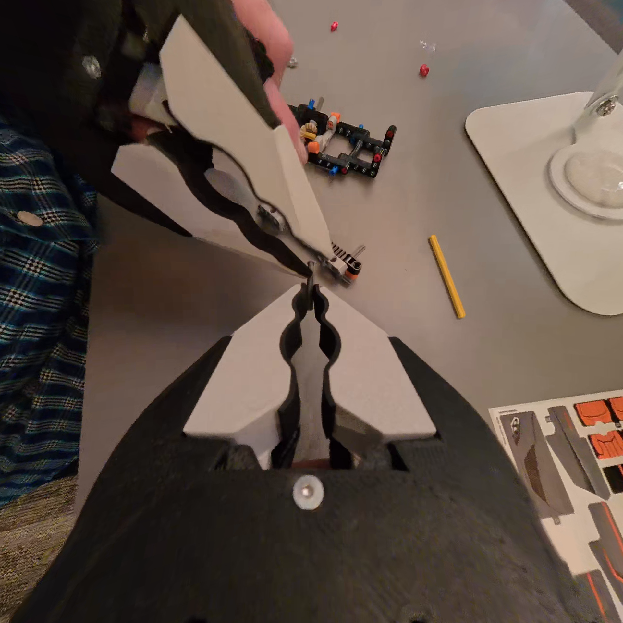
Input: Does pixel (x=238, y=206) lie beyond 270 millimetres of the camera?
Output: No
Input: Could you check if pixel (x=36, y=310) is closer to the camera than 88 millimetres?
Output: No
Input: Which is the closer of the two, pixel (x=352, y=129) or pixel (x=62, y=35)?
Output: Pixel (x=62, y=35)
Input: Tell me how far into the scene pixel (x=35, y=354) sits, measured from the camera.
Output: 181 millimetres
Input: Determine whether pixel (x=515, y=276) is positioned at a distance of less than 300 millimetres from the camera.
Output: Yes
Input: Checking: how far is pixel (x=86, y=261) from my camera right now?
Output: 213 millimetres
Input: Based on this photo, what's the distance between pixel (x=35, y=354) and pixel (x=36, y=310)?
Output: 42 millimetres
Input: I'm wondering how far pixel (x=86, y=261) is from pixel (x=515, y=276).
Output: 345 millimetres
